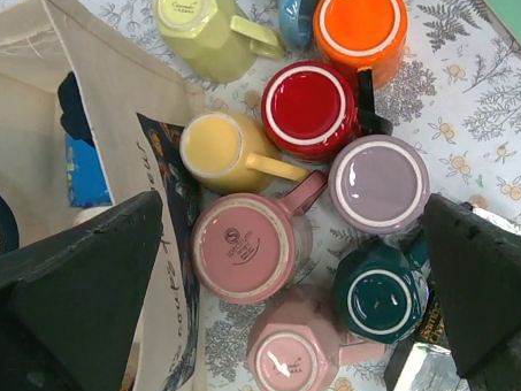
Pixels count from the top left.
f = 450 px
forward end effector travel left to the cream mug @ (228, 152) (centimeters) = 15.6
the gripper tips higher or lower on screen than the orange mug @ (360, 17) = lower
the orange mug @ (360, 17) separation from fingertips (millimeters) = 281
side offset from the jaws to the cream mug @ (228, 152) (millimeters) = left: 55
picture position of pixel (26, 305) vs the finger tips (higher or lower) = lower
